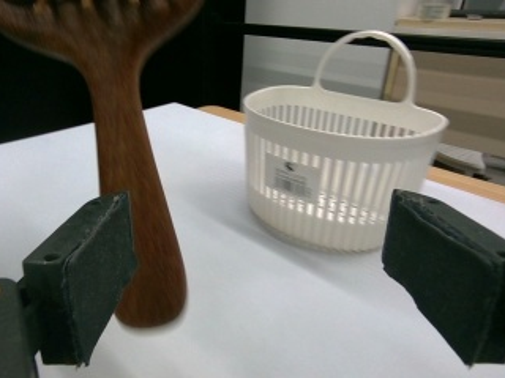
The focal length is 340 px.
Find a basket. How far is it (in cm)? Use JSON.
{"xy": [340, 147], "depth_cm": 23.1}
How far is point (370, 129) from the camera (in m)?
0.315
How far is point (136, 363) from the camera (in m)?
0.192
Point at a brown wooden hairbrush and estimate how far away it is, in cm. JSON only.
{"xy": [103, 35], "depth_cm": 12.4}
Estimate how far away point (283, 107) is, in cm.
35.5
